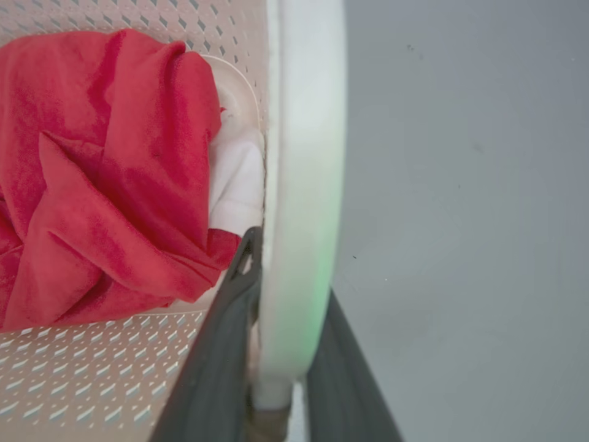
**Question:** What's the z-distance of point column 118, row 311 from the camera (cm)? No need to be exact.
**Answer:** around 19 centimeters

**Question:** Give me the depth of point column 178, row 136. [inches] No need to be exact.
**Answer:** around 7 inches

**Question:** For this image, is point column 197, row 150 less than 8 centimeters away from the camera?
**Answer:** no

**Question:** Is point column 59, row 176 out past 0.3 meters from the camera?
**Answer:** no

